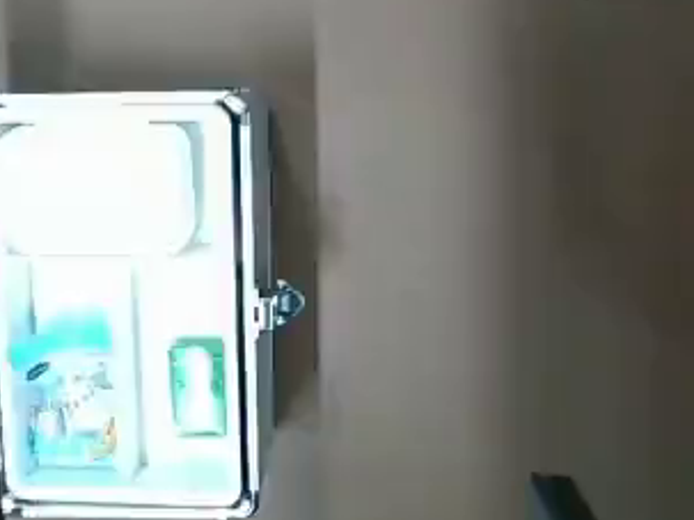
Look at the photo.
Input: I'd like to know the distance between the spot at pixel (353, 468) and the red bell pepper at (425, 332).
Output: I don't see a red bell pepper.
Input: Can you see a can? Answer yes or no.
Output: No
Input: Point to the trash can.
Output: I can't see the trash can here.
